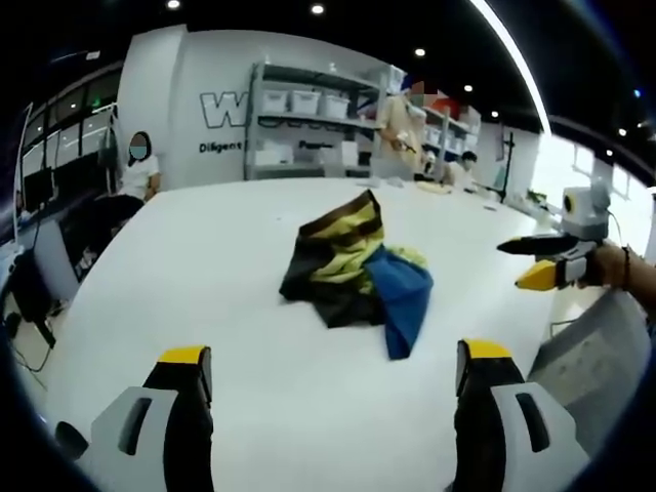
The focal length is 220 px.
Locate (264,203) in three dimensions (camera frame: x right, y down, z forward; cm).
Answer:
(-21.8, -13.5, 67.0)

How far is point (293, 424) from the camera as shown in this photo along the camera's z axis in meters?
0.134

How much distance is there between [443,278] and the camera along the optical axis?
1.183 feet

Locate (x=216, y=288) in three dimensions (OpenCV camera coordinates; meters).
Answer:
(-0.169, 0.063, 0.282)

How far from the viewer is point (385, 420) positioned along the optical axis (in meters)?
0.141

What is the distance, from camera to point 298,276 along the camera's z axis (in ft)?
0.911

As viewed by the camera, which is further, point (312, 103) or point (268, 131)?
point (268, 131)

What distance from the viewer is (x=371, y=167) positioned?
1428 mm

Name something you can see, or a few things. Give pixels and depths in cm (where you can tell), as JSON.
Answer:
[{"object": "crumpled garment", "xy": [354, 269], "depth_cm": 28.4}, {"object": "grey flat board", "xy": [589, 347]}, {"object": "white table", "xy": [205, 268], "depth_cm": 32.3}]

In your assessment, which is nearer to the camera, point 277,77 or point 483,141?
point 277,77

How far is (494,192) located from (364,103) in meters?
2.299

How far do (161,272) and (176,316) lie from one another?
0.127 metres

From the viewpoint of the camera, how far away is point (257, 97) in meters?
1.599

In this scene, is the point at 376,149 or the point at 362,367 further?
the point at 376,149

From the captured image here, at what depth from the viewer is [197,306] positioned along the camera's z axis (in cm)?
24.2

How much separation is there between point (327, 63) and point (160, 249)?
3221 mm

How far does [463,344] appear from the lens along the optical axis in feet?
0.277

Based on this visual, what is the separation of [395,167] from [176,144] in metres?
2.344
